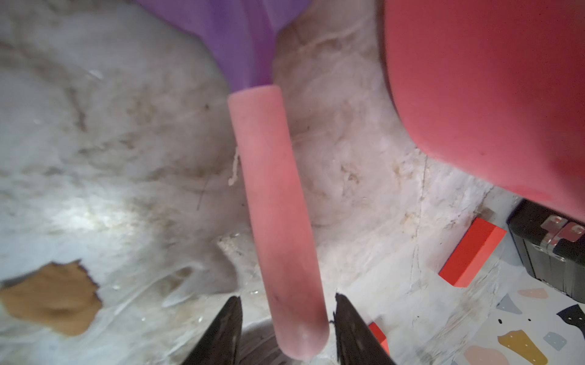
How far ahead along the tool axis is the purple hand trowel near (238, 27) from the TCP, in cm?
0.9 cm
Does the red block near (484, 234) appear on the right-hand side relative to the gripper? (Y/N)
Y
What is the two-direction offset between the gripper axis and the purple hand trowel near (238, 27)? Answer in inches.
left by 0.6 in and up by 4.0 in
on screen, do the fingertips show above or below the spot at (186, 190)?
below
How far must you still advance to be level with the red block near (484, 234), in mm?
76 mm
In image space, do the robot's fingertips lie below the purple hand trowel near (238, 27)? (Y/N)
Y
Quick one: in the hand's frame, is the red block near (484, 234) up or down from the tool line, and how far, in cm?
down by 2.2 cm
